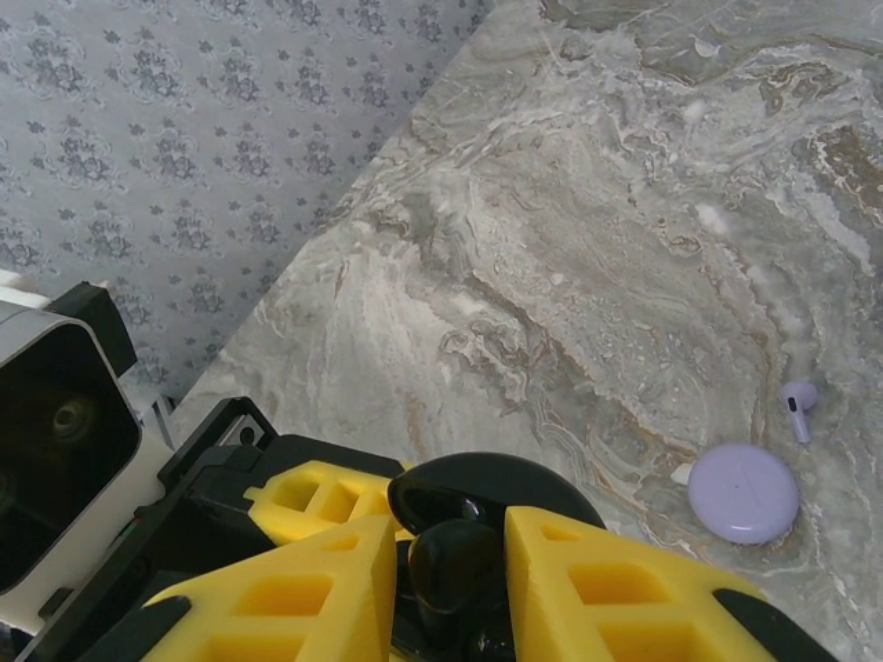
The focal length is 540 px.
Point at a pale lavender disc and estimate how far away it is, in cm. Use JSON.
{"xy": [742, 493], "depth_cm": 26.3}
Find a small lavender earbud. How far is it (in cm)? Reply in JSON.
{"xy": [798, 407], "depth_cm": 27.3}
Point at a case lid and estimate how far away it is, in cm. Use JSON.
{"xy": [518, 483], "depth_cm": 10.7}
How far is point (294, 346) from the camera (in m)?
0.577
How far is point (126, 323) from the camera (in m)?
0.639
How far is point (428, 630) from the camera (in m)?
0.099
